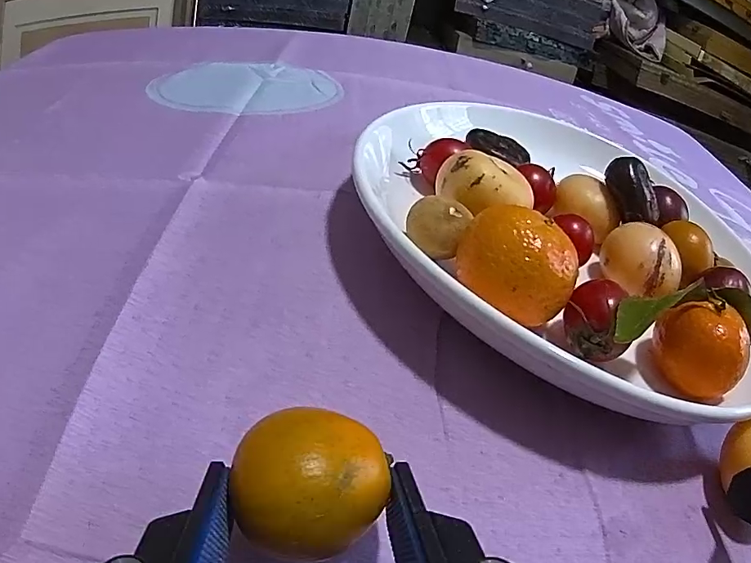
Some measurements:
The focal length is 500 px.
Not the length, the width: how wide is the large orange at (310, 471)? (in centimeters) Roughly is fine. approx. 3 centimeters
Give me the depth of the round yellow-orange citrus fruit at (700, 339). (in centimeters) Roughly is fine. approx. 15 centimeters
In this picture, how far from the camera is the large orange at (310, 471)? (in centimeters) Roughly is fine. approx. 10 centimeters
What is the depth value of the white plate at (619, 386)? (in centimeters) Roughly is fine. approx. 13 centimeters
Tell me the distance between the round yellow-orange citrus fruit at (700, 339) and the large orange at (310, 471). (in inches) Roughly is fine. approx. 6 inches
